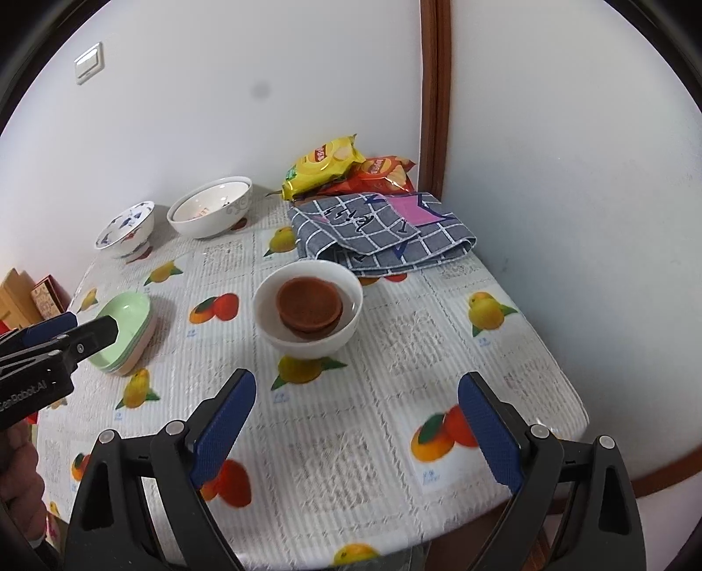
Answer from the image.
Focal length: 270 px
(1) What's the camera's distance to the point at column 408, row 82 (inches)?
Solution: 19.3 inches from the camera.
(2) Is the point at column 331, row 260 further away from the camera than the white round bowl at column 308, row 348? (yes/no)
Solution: Yes.
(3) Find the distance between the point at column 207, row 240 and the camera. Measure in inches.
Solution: 18.7 inches from the camera.
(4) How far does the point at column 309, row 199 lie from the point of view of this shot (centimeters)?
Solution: 53.5 centimeters.
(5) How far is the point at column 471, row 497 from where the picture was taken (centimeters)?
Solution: I'd say 18.8 centimeters.
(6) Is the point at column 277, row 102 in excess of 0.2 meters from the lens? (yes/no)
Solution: Yes.
